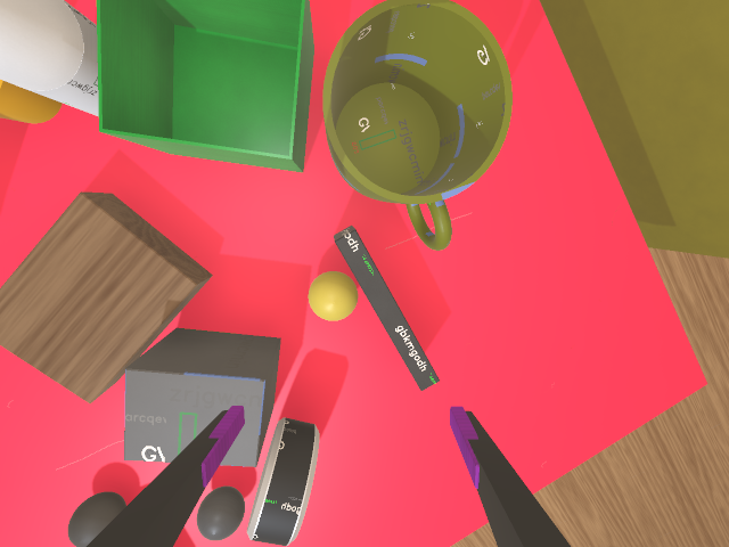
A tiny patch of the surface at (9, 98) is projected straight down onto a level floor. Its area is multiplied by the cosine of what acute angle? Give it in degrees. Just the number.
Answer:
86
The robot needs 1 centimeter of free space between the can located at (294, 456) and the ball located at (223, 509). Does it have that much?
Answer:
Yep
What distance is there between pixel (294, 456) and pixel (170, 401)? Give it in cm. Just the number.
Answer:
9
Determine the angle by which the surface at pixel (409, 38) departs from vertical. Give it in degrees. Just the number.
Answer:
1
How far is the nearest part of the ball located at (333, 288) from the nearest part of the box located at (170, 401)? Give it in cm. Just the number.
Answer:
4
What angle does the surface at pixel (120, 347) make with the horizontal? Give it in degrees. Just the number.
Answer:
0
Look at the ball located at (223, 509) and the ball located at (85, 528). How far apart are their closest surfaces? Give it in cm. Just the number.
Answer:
6
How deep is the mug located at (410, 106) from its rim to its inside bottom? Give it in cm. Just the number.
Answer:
10
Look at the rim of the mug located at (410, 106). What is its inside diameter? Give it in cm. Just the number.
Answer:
9
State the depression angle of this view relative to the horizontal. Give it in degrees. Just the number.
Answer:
77
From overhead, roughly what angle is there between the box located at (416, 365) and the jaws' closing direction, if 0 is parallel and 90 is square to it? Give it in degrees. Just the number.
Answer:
61
